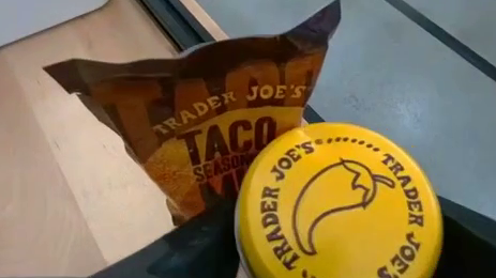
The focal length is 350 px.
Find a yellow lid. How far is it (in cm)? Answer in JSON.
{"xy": [337, 206], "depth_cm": 7.7}
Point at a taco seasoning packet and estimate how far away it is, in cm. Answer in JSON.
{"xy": [199, 107], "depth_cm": 10.4}
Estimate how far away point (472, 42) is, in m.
1.543
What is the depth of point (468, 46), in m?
1.524
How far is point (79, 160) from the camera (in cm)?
20.2
